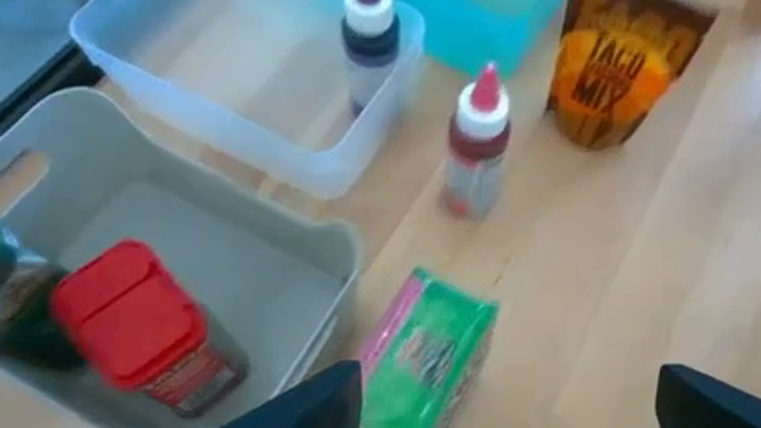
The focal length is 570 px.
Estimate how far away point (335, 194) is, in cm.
37.3
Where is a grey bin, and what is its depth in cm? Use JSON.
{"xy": [224, 247], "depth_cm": 35.6}
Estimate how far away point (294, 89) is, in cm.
40.7
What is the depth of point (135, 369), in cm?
24.3
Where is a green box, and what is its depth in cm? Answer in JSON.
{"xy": [423, 362], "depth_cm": 21.3}
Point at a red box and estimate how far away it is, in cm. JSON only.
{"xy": [140, 324], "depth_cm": 25.1}
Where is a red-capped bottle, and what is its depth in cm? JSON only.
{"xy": [477, 135], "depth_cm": 30.2}
